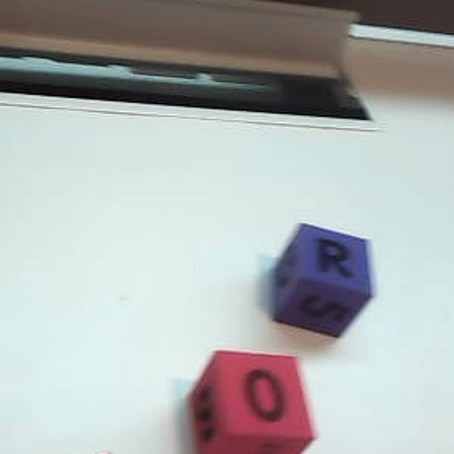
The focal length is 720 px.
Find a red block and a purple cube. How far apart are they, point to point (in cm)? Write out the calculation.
Red block: at (252, 424), depth: about 37.5 cm
Purple cube: at (321, 288), depth: about 46.1 cm
Gap across the image: about 8.7 cm
Depth gap = 46.1 - 37.5 = 8.6 cm
Straight-line distance = sqrt(gap across the image^2 + depth gap^2) = sqrt(8.7^2 + 8.6^2) = 12.2 cm
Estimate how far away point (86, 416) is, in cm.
41.2
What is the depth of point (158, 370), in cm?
44.4
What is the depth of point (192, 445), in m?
0.41
